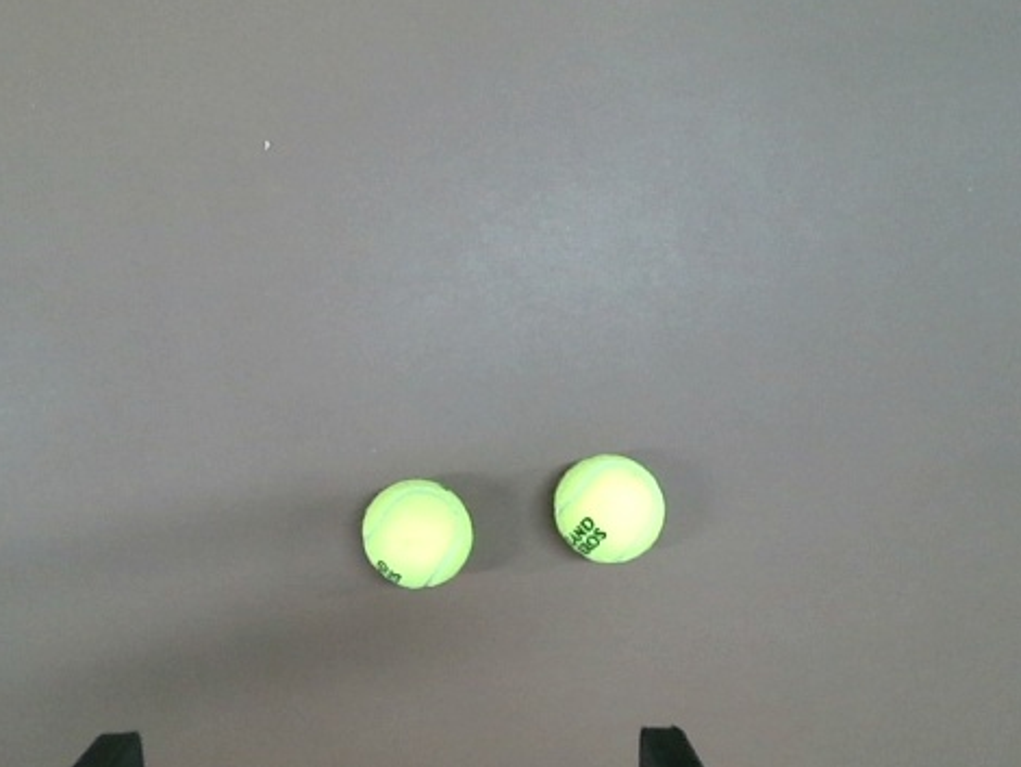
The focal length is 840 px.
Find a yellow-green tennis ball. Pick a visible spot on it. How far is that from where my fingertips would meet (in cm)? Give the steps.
Where the fingertips would meet: pixel (393, 744), depth ≈ 16.4 cm
Yellow-green tennis ball: pixel (416, 526), depth ≈ 50.1 cm
Ahead = object depth - fingertip depth = 50.1 - 16.4 = 33.7 cm
Right of the fingertips ≈ -0.9 cm
Down from the fingertips ≈ -0.7 cm
Straight-line distance = √(ahead² + right² + down²) = √(33.7² + (-0.9)² + (-0.7)²) = 33.7 cm
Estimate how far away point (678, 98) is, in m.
0.533
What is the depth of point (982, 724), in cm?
56.9
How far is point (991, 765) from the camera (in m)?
0.572
